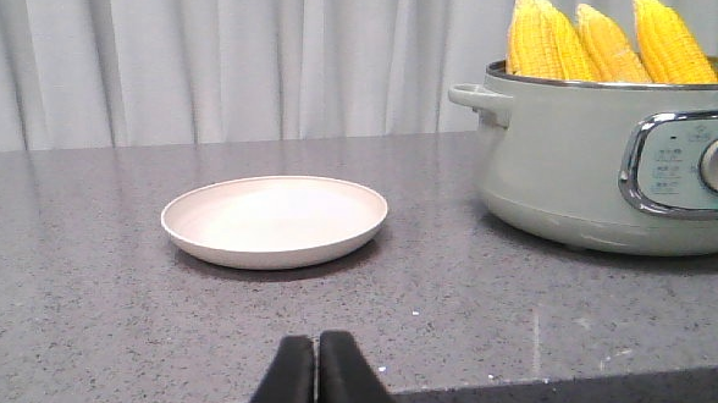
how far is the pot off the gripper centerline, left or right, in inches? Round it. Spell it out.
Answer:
right: eight inches
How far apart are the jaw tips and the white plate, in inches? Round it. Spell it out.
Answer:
eighteen inches
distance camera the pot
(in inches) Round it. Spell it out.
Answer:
seventeen inches
